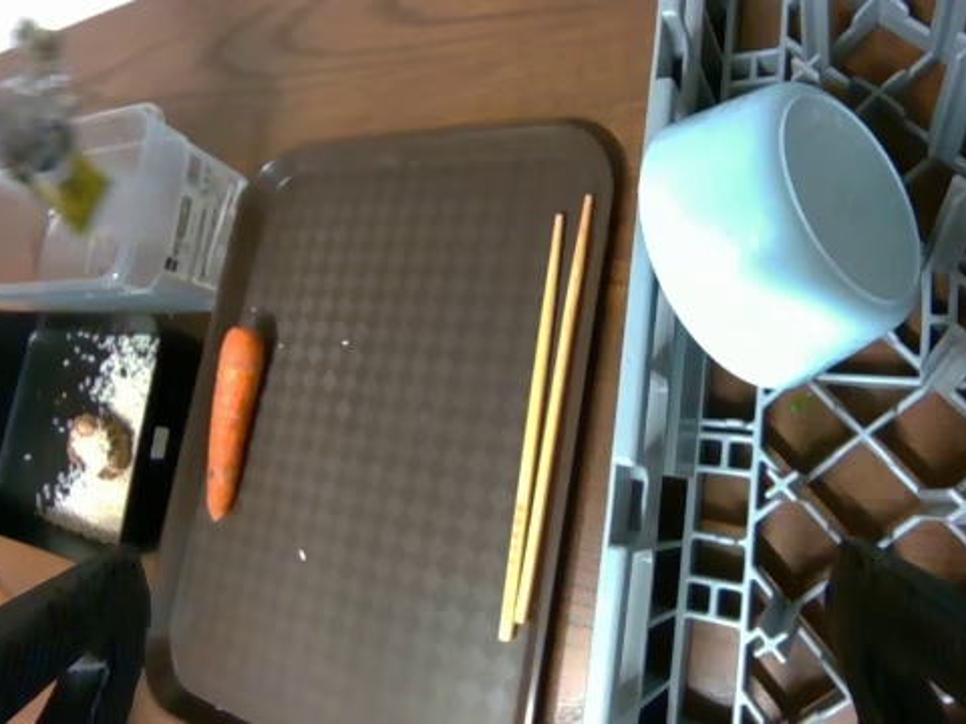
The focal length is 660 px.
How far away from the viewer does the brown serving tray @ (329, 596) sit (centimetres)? About 40.8 cm.
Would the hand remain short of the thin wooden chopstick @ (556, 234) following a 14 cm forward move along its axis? yep
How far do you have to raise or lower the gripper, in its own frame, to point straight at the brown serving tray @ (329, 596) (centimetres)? It's 23.3 cm down.
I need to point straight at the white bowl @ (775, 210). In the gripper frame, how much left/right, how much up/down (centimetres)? Move 8.9 cm to the right and 2.8 cm up.
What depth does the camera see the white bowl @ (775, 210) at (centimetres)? It's 20.9 cm away.
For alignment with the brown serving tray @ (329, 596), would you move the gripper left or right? Easy: left.
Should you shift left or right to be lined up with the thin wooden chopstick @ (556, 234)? It's right for the thin wooden chopstick @ (556, 234).
